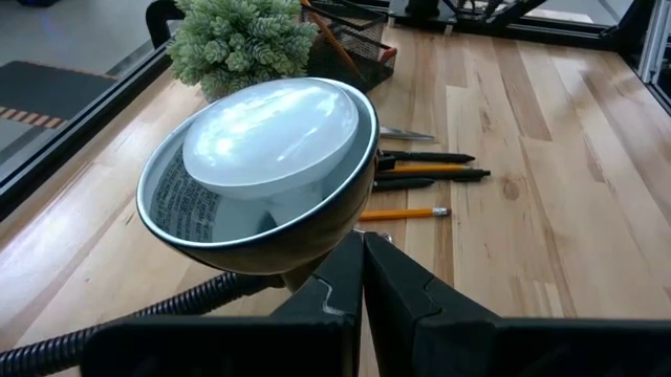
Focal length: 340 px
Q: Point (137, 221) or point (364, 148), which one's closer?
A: Point (364, 148)
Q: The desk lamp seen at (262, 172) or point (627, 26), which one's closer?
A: The desk lamp seen at (262, 172)
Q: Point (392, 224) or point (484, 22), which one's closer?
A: Point (392, 224)
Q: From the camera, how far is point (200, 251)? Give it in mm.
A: 139 mm
